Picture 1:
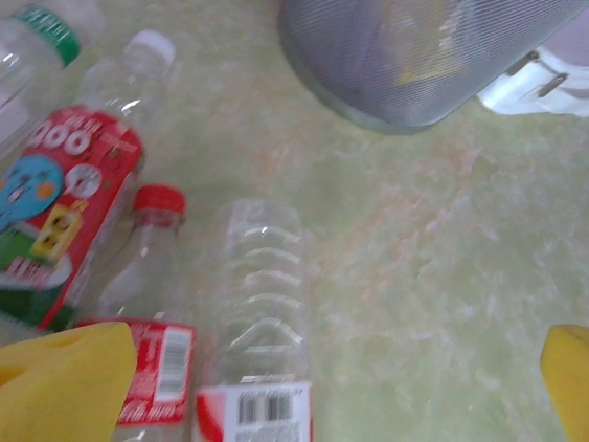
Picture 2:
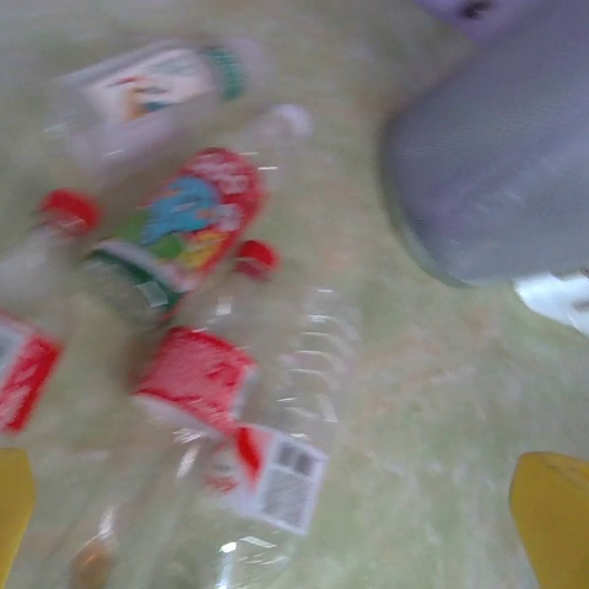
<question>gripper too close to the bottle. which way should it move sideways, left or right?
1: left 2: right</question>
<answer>2</answer>
